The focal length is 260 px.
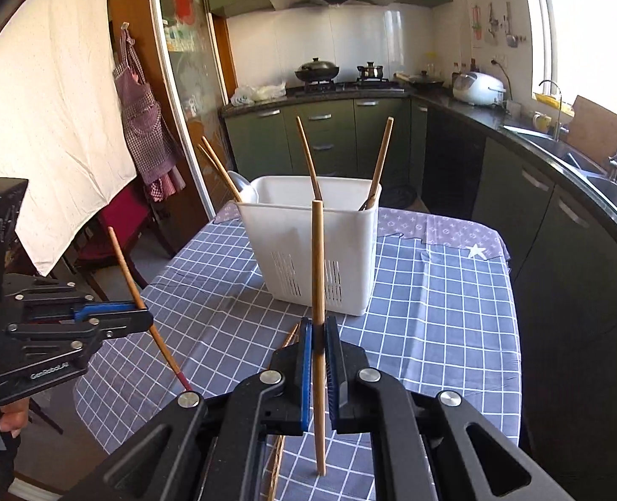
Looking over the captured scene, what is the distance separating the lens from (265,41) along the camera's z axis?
1.594m

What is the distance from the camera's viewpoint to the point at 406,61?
5.462ft

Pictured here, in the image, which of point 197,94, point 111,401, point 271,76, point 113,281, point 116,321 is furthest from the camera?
point 271,76

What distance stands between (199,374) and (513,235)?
0.991 m

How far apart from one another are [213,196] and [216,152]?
0.323 meters

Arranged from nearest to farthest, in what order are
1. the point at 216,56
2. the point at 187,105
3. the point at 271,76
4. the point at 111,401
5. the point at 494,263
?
the point at 111,401
the point at 494,263
the point at 187,105
the point at 216,56
the point at 271,76

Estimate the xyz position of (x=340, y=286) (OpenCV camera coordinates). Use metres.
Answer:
(0.035, 0.040, 0.284)

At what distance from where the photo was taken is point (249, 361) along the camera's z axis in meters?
0.288

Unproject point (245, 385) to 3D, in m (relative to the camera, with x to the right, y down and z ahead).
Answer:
(-0.021, 0.043, 0.074)

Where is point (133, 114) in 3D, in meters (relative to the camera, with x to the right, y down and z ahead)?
(-0.861, -0.682, 0.940)

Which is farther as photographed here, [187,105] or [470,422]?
[187,105]

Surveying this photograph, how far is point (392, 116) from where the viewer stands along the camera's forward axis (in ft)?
5.080

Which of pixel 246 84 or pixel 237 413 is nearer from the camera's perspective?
pixel 237 413

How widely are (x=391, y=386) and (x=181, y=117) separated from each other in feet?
4.404

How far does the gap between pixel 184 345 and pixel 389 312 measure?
0.917ft

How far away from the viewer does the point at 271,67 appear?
68.62 inches

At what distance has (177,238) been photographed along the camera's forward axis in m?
1.658

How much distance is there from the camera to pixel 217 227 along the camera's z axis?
53.2cm

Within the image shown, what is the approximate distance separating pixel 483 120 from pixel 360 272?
1054 millimetres

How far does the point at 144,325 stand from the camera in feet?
0.516

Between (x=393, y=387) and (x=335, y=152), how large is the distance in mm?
1843

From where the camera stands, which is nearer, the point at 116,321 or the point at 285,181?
the point at 116,321

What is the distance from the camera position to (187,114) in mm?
1140
